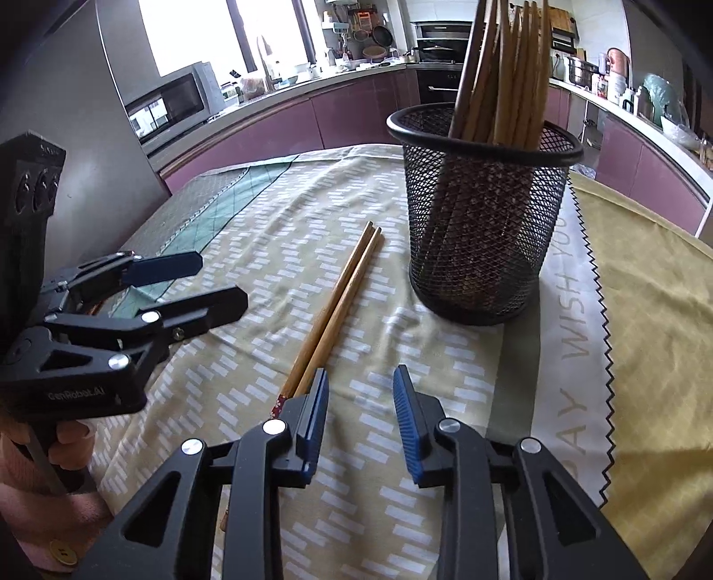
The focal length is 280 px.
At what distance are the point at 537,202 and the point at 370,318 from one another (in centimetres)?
10.5

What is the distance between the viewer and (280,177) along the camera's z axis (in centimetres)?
31.0

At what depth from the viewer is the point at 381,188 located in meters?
0.244

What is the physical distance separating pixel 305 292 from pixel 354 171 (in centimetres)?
17.2

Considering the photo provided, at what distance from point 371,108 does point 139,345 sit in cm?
177.8

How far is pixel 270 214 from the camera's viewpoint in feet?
0.824

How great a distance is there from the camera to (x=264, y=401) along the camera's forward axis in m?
0.133

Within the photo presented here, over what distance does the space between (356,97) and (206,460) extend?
1.645m

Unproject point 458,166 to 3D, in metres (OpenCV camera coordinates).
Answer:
(0.034, -0.048, 0.079)

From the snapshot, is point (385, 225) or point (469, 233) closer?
point (469, 233)

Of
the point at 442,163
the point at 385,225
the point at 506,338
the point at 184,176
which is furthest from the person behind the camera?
the point at 184,176

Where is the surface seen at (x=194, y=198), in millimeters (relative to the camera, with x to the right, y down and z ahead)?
(-261, -176, 352)

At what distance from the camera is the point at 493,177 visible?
76mm

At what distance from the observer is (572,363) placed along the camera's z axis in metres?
0.110

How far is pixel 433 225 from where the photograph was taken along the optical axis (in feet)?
0.361

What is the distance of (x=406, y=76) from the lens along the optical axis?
1.580m

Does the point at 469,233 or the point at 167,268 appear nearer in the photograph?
the point at 469,233
